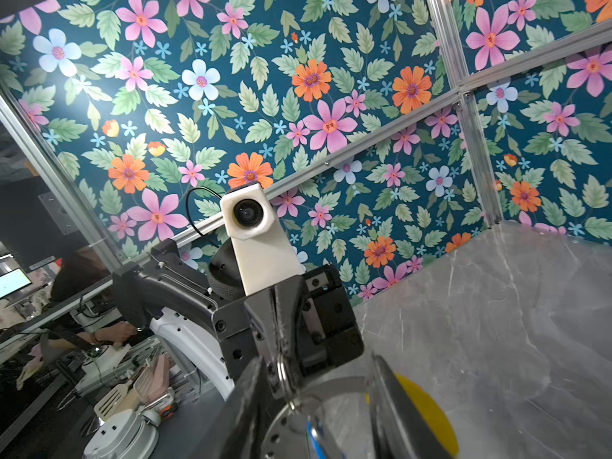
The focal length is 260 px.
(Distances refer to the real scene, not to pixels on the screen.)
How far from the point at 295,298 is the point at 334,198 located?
0.598 meters

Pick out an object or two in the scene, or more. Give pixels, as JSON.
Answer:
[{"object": "small split ring", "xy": [282, 371]}]

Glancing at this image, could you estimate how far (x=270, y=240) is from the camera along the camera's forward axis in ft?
0.690

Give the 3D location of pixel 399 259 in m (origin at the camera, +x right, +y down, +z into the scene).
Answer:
(0.303, 0.088, 0.822)

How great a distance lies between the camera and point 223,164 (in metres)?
0.684

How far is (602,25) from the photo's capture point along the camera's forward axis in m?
0.379

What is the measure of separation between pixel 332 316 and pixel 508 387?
39.2 cm

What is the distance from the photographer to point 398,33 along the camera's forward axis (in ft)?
2.195

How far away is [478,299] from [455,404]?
238 mm

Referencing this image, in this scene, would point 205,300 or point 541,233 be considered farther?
point 541,233

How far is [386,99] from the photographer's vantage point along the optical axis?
0.703 m

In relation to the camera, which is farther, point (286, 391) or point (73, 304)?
point (73, 304)

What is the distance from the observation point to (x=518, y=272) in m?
0.575

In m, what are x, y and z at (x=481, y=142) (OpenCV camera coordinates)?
(0.519, -0.242, 0.735)

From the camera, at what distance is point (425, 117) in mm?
730

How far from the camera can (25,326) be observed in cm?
71.6

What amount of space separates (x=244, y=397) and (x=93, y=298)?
95.5cm

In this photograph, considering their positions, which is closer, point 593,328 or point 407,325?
point 593,328
